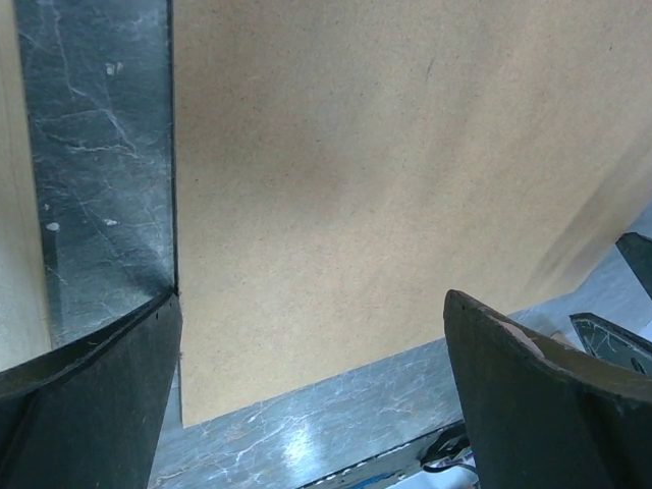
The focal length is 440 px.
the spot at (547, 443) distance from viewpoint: 8.1 centimeters
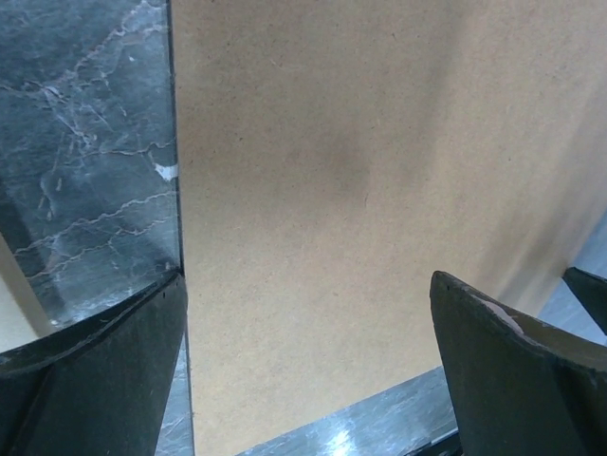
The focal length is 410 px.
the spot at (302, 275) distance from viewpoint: 17.9 centimeters
